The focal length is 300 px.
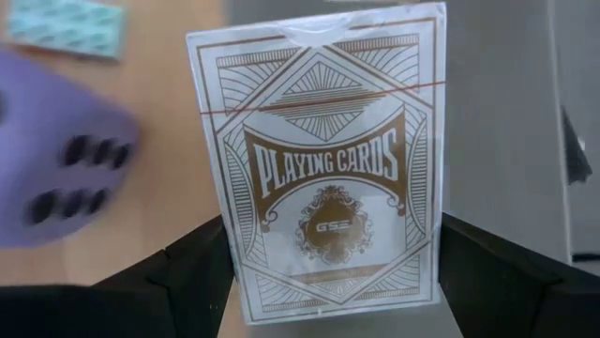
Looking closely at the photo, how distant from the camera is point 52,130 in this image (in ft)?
0.39

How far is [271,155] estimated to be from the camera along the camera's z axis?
0.08m

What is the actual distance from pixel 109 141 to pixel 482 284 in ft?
0.56

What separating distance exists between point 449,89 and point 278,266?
0.17m

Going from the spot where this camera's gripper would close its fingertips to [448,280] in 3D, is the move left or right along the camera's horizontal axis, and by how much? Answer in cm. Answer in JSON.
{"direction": "right", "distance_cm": 3.3}

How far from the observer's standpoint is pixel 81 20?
0.609 feet

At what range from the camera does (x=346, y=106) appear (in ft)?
0.24

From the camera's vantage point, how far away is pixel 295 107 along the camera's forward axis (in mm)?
74

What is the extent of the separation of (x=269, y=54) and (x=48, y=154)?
10.9 centimetres

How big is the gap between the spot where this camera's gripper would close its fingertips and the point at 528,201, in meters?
0.11

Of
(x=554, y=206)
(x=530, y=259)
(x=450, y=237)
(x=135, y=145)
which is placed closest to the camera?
(x=530, y=259)

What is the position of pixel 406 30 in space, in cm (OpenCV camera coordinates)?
(2.4, -3.2, 7.0)

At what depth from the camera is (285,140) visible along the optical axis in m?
0.08

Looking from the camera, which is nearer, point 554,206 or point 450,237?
point 450,237

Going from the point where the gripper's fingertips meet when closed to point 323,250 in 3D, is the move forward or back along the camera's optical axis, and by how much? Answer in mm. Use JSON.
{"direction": "back", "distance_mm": 23}

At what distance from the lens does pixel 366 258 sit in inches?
3.41

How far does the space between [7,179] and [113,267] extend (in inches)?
3.81

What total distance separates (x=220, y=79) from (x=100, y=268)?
0.595 ft

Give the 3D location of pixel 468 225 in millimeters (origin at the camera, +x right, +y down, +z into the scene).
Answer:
(49, 16, 89)

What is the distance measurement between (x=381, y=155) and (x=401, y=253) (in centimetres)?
3.0

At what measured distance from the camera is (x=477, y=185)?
0.592 feet

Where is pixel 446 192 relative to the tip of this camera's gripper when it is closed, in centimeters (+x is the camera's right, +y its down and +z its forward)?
(8.8, -0.4, 9.5)

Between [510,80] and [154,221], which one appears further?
[154,221]

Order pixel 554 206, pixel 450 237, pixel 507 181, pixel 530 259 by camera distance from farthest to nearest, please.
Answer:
pixel 507 181 > pixel 554 206 > pixel 450 237 > pixel 530 259

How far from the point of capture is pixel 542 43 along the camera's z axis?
5.79 inches

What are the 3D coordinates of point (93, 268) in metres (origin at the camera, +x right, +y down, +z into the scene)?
(-0.132, 0.062, 0.190)
